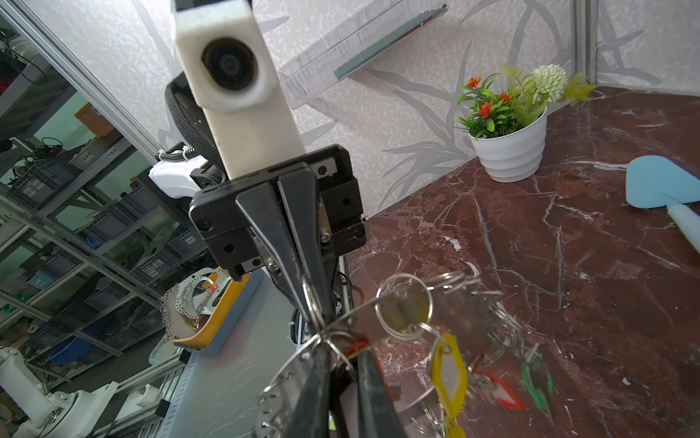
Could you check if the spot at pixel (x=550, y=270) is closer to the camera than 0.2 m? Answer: No.
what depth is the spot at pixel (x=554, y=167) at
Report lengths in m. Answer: 0.485
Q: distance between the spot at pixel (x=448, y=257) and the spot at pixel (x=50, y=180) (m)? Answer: 2.688
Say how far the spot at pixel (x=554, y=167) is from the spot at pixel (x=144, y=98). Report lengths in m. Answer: 0.912
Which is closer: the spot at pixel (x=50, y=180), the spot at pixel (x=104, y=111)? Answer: spot at pixel (x=104, y=111)
